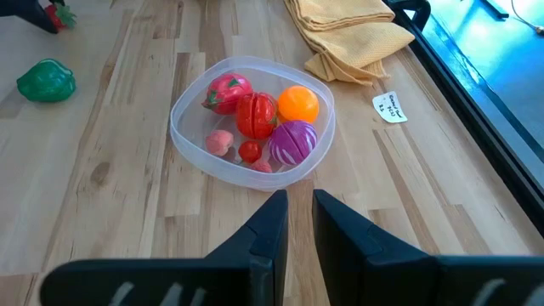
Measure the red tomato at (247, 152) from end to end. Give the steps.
Physical size ≈ 2.5 cm
Opposite edges: (241, 157), (259, 145)
Apparent size = √((259 − 241)² + (157 − 145)²) = 22 px
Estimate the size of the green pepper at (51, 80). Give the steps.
Physical size ≈ 5.9 cm
Opposite edges: (29, 100), (66, 68)
Apparent size = √((66 − 29)² + (100 − 68)²) = 49 px
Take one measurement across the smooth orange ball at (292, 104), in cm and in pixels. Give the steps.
Physical size ≈ 4.8 cm
Opposite edges: (278, 104), (318, 104)
Apparent size = 318 − 278 = 40 px
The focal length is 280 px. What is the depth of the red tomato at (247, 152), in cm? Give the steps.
Distance = focal length × physical size ÷ apparent size = 280 × 2.5 ÷ 22 = 31.8 cm
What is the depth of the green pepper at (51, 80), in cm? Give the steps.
Distance = focal length × physical size ÷ apparent size = 280 × 5.9 ÷ 49 = 33.7 cm
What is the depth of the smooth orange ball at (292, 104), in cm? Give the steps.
Distance = focal length × physical size ÷ apparent size = 280 × 4.8 ÷ 40 = 33.6 cm
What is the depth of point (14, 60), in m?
0.404
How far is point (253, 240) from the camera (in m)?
0.066
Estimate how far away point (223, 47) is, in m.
0.464
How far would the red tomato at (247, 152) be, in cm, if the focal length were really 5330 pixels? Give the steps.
Distance = focal length × physical size ÷ apparent size = 5330 × 2.5 ÷ 22 = 605.7 cm
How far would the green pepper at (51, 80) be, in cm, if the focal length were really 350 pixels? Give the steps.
Distance = focal length × physical size ÷ apparent size = 350 × 5.9 ÷ 49 = 42.1 cm
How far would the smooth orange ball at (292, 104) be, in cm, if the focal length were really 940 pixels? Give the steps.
Distance = focal length × physical size ÷ apparent size = 940 × 4.8 ÷ 40 = 112.8 cm
